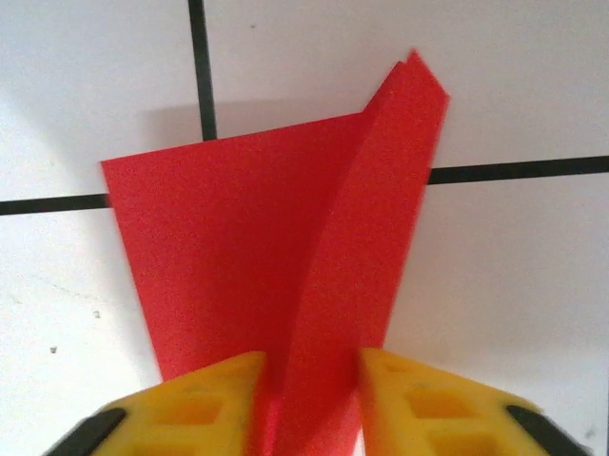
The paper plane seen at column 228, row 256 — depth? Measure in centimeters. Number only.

10

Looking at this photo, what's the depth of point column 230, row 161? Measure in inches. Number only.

4

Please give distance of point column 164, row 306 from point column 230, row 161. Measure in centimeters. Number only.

4

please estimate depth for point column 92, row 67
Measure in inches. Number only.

4

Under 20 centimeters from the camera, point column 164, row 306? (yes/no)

Yes

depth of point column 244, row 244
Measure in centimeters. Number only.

10

